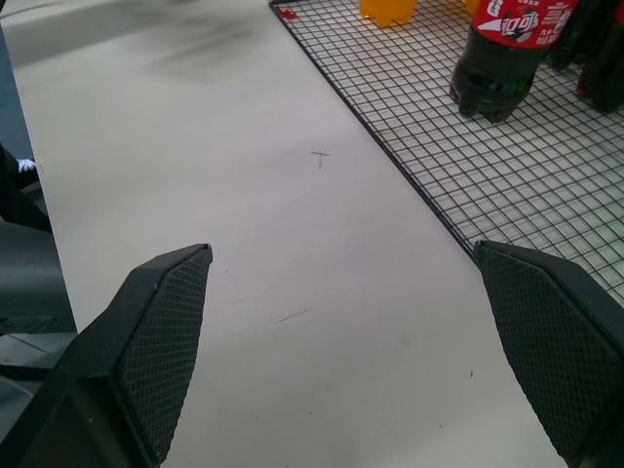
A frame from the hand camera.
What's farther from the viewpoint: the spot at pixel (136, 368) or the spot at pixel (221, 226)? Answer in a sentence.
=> That would be the spot at pixel (221, 226).
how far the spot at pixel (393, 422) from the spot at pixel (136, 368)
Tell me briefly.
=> Around 144mm.
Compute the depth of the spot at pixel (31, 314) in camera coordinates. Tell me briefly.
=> 386mm.
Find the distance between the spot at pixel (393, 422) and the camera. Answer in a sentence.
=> That's 172mm.
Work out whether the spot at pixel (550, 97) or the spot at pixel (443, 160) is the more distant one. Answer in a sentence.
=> The spot at pixel (550, 97) is further.
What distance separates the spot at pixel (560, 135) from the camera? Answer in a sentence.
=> It's 309mm away.
